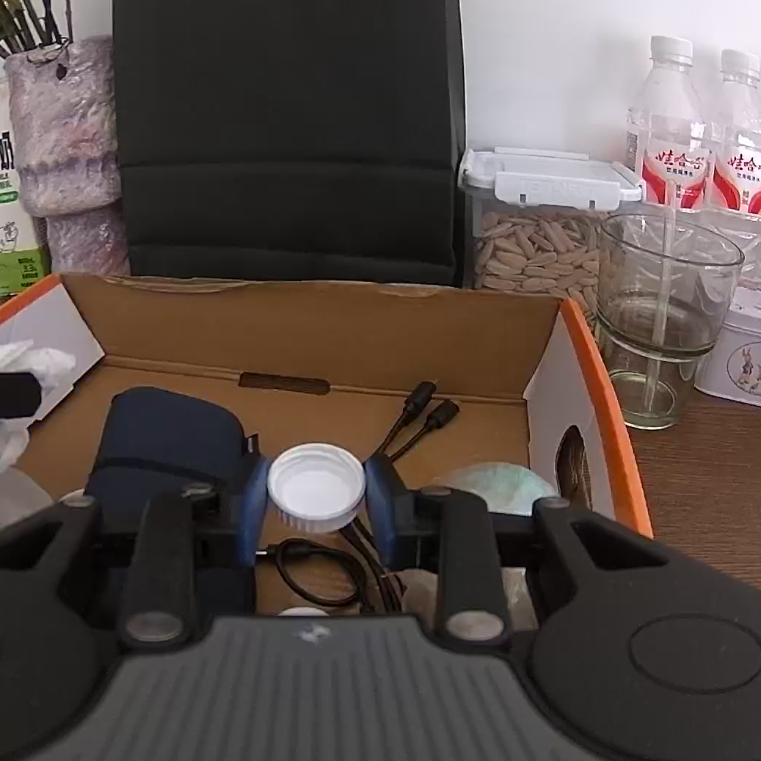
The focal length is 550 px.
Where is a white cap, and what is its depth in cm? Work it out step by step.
Location: (315, 486)
Endpoints: (315, 442), (315, 533)
Size in the image = 533 - 442 = 91 px
Actual size ~ 2.1 cm
Depth = focal length * actual size / size in the image = 550 * 2.1 / 91 = 12.7 cm
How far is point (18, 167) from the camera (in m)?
0.413
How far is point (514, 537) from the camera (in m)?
0.086
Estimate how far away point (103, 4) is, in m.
0.433
